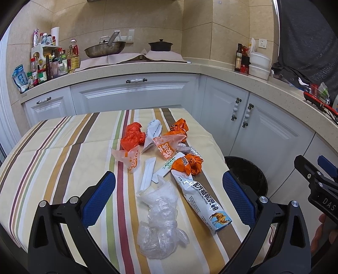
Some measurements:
How much farther off is the counter at pixel (84, 65) than the long white camel-print sachet at pixel (202, 200), in inches? Roughly is fine.
=> 17
Estimate, in the real 3D scene, the distance from the orange wrappers at pixel (132, 137) to the white paper sleeve at pixel (147, 175). Give it in inches. Roughly is fine.
=> 4
Which one is closer to the lens, the white paper sleeve at pixel (147, 175) or the orange wrappers at pixel (132, 137), in this image?
=> white paper sleeve
Between pixel (237, 90) and the long white camel-print sachet at pixel (202, 200), how far is it, in inches? Roughly is fine.
=> 22
Pick the farther one: pixel (236, 118) or pixel (217, 96).
=> pixel (217, 96)
